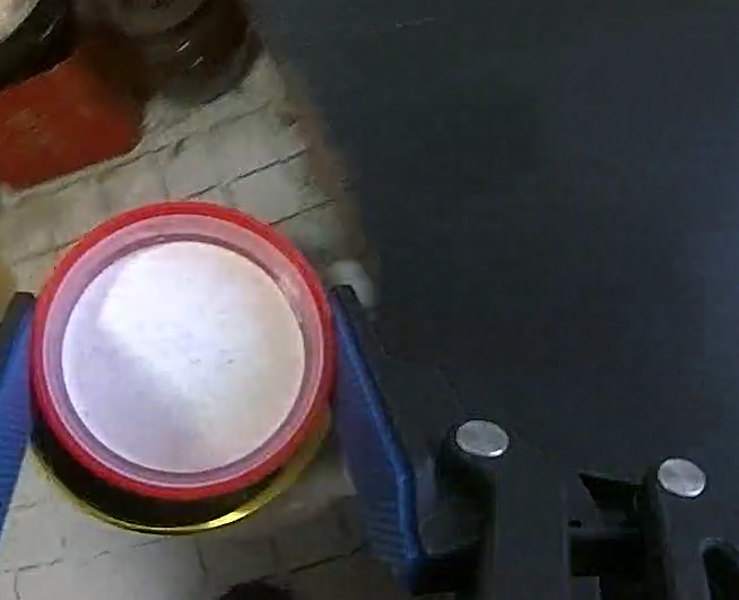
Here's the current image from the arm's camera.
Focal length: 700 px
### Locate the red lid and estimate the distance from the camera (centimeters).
(182, 349), 11.0 cm

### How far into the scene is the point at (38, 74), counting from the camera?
81.3 cm.

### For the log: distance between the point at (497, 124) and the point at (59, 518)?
93.7 cm.

